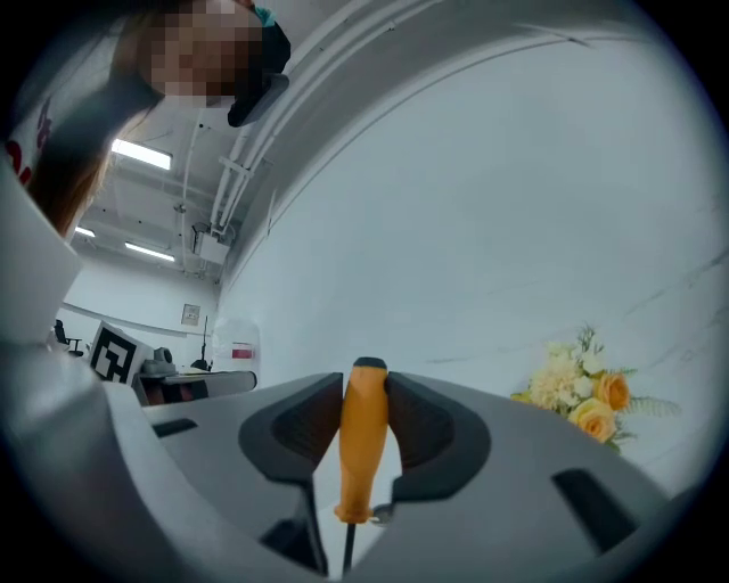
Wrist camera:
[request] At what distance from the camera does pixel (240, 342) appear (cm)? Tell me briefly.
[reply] The photo places pixel (240, 342) at a depth of 87.1 cm.
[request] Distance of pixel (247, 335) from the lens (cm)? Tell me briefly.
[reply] The distance from the camera to pixel (247, 335) is 92.4 cm.
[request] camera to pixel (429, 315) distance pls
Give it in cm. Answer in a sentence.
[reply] Seen from the camera, pixel (429, 315) lies at a depth of 33.3 cm.
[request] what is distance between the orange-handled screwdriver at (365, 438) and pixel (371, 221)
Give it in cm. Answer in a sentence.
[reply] The real-world distance between the orange-handled screwdriver at (365, 438) and pixel (371, 221) is approximately 50.9 cm.
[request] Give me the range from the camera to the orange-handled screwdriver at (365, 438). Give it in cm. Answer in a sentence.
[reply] The distance from the camera to the orange-handled screwdriver at (365, 438) is 8.9 cm.
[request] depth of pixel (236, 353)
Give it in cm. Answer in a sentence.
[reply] Relative to the camera, pixel (236, 353) sits at a depth of 82.2 cm.
